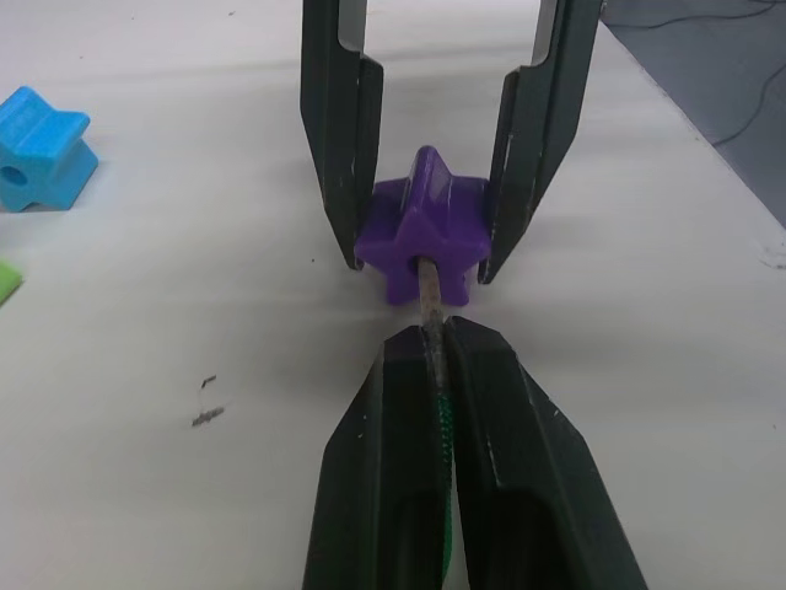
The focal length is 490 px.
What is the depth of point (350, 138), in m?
0.10
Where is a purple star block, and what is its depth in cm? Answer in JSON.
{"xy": [426, 214], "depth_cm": 10.6}
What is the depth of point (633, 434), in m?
0.10
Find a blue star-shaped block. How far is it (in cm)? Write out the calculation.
Position in the image: (47, 162)
Opposite edges: (49, 106), (49, 205)
Size in the image = 205 - 106 = 99 px
Physical size ≈ 3.4 cm
Depth = focal length * physical size / size in the image = 490 * 3.4 / 99 = 16.8 cm
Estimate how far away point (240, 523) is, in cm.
9.7
